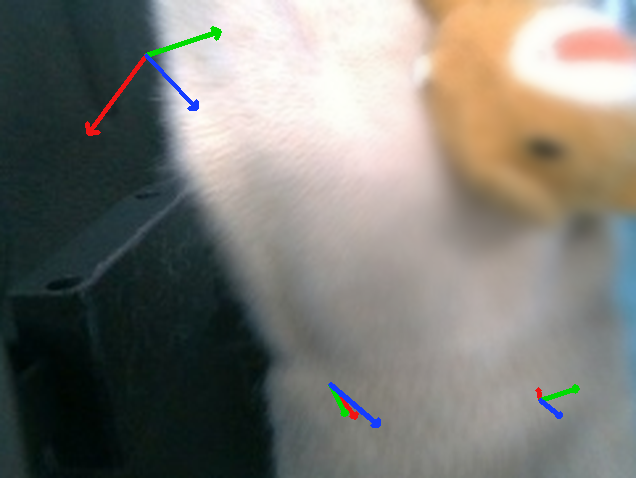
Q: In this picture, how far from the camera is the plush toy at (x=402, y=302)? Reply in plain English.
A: That's 9.5cm.
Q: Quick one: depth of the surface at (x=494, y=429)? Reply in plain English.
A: Somewhere near 9.6cm.
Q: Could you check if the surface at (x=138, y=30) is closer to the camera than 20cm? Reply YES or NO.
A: YES.
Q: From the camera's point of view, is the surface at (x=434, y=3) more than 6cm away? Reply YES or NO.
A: YES.
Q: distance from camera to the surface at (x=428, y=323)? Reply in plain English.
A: I'd say 9.4cm.
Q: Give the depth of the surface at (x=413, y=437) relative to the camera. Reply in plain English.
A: 9.6cm from the camera.
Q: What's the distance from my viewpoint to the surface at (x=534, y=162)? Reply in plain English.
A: I'd estimate 9.6cm.
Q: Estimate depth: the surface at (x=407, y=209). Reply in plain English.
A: Somewhere near 10.6cm.
